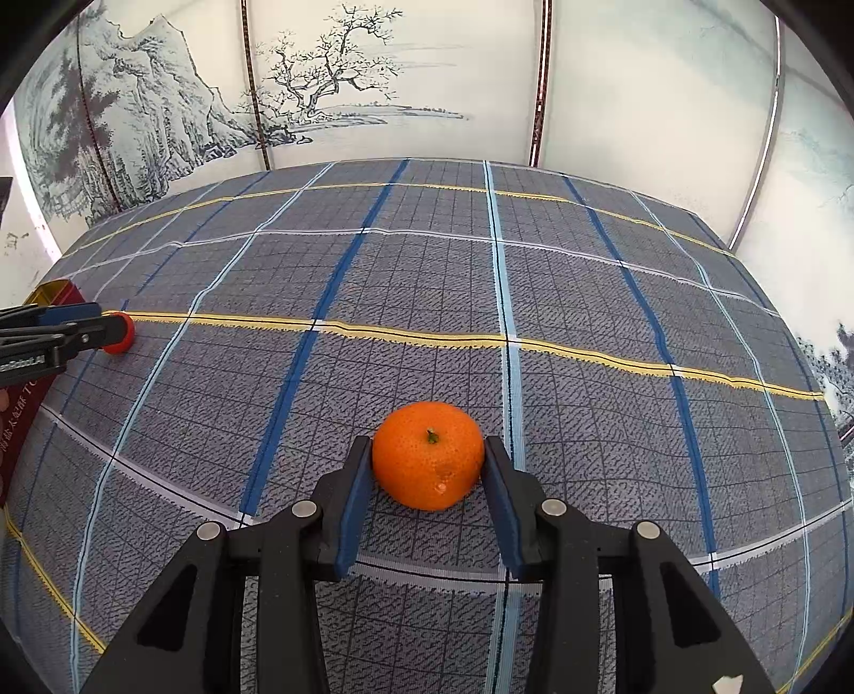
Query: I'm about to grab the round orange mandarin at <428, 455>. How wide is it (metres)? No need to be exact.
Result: approximately 0.04 m
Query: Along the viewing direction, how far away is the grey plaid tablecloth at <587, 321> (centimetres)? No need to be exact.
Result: approximately 18 cm
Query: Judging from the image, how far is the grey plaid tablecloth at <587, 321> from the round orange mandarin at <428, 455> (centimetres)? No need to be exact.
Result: approximately 13 cm
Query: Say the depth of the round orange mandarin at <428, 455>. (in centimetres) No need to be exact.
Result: approximately 10 cm
